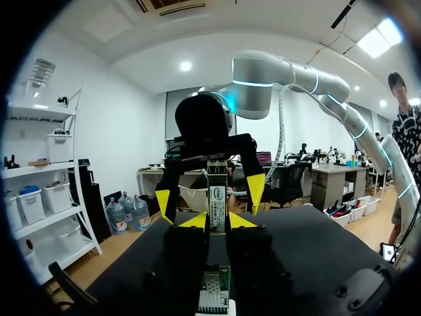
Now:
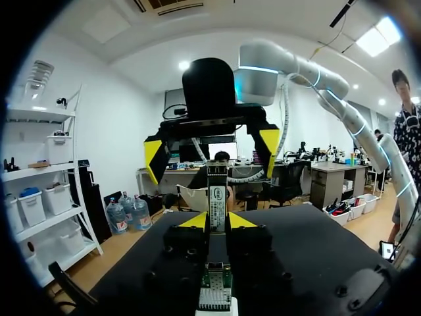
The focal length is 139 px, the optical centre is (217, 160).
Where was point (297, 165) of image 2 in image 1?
[298, 167]
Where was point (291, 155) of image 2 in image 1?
[292, 157]
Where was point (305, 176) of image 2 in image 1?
[306, 178]
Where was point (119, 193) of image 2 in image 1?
[119, 193]
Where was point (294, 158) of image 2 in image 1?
[295, 160]
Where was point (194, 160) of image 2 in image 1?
hidden
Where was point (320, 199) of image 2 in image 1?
[321, 201]
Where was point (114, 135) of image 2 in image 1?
[114, 135]
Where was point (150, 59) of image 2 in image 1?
[151, 59]
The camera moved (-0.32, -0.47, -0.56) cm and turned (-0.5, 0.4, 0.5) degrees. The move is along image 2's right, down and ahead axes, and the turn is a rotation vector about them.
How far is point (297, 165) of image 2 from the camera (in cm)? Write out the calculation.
In image 1: (298, 167)
Lens distortion: too large to triangulate
Estimated depth ≈ 171.1 cm
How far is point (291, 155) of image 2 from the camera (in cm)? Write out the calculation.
In image 1: (292, 157)
Lens distortion: too large to triangulate
Estimated depth ≈ 221.8 cm
